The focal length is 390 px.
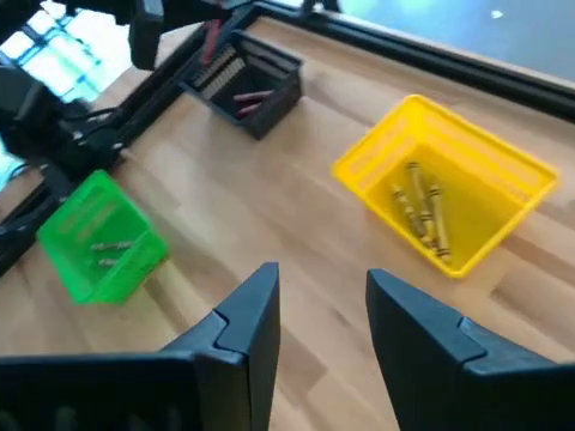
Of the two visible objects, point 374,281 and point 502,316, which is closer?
point 374,281

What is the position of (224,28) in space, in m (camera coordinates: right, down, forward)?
(-0.102, -0.304, 0.630)

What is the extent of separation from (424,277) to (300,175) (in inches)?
7.17

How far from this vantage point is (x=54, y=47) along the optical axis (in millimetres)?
2958

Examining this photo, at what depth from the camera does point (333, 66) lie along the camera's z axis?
0.513 meters

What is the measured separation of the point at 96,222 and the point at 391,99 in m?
0.413

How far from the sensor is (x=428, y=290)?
0.337 metres

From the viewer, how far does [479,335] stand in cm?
6.7

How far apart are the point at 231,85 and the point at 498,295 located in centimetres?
44.2

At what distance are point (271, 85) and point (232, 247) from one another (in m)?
0.240

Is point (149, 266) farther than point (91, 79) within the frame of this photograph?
No

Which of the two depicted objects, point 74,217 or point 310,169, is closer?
point 310,169

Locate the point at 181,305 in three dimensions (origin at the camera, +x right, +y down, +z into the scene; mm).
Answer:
(-116, 99, 428)

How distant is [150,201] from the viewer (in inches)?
20.67

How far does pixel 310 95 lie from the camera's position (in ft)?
1.651

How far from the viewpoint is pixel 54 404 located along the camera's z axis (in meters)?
0.036

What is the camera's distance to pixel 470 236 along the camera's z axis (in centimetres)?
34.0
